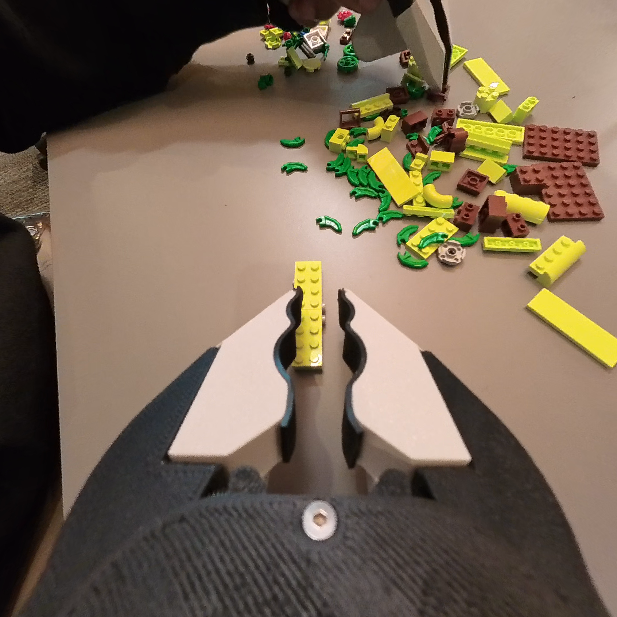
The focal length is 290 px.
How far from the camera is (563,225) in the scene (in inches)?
7.17

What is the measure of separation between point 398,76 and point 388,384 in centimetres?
29.2

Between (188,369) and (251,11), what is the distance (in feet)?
0.96

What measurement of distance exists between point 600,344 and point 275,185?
221 mm

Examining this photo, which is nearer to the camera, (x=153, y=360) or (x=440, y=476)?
(x=440, y=476)

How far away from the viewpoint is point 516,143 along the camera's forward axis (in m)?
0.21

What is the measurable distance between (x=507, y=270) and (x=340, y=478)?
0.501 ft

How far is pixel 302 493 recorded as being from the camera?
5.38 inches

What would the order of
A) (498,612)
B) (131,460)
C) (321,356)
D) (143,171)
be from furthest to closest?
(143,171) → (321,356) → (131,460) → (498,612)

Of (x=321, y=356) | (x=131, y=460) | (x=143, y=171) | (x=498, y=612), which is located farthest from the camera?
(x=143, y=171)

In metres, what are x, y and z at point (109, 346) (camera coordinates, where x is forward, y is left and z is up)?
(0.179, 0.117, -0.023)

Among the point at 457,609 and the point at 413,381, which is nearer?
the point at 457,609

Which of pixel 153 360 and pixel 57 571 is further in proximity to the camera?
pixel 153 360

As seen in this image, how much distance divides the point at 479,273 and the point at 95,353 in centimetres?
23.4

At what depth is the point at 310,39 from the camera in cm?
28.6

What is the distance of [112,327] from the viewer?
184 millimetres

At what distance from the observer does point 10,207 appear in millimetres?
1269

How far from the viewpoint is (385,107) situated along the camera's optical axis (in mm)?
235

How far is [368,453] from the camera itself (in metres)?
0.07

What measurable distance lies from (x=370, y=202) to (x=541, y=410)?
0.519 feet

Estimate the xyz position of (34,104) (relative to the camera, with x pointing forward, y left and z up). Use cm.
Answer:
(25.1, 21.8, 16.2)

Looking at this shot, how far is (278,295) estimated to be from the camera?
18.2 centimetres

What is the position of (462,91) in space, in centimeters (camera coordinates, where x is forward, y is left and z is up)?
(24.4, -12.9, 17.9)
